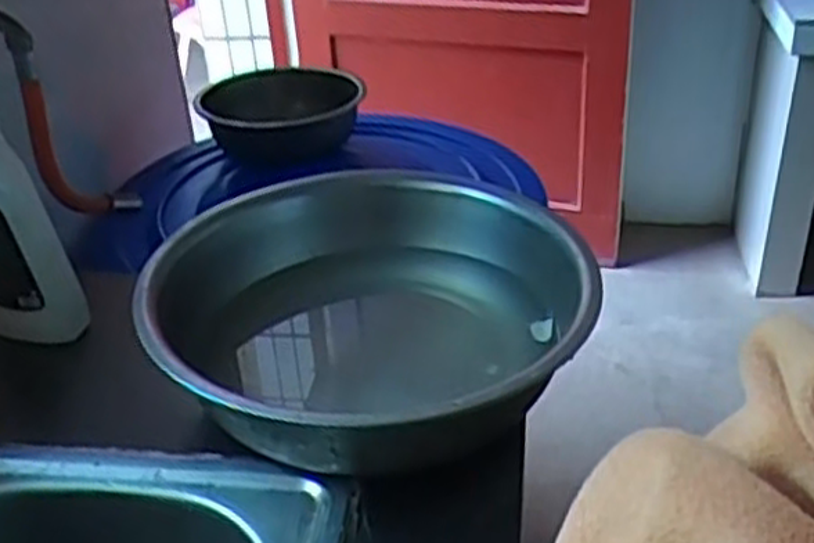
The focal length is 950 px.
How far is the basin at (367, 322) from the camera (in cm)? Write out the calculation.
Opposite edges: (131, 313), (600, 313)
Actual size ≈ 36.7 cm
Size in pixels = 600 − 131 = 469 px
Distance = focal length × actual size ÷ size in pixels = 950 × 36.7 ÷ 469 = 74.3 cm
